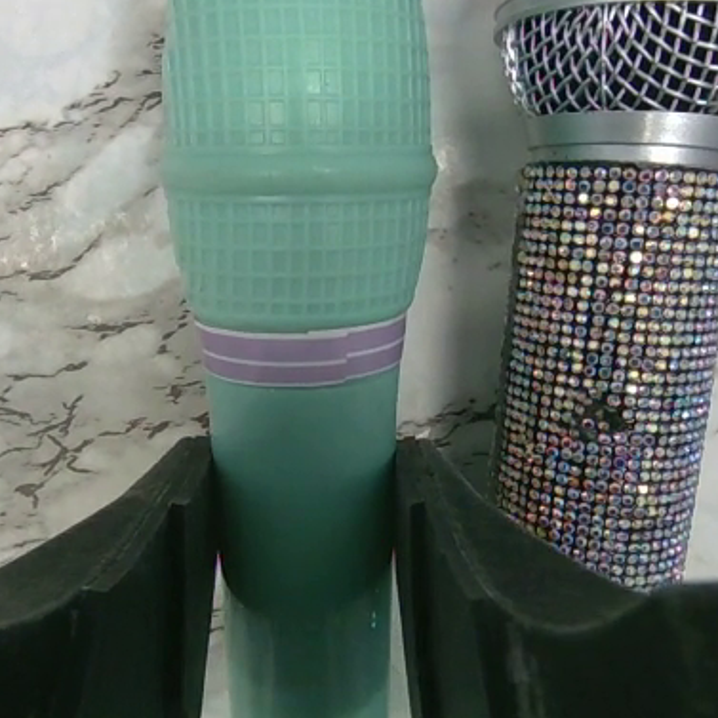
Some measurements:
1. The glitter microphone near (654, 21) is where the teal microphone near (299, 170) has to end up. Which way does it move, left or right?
right
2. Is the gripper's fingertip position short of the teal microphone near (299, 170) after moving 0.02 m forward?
No
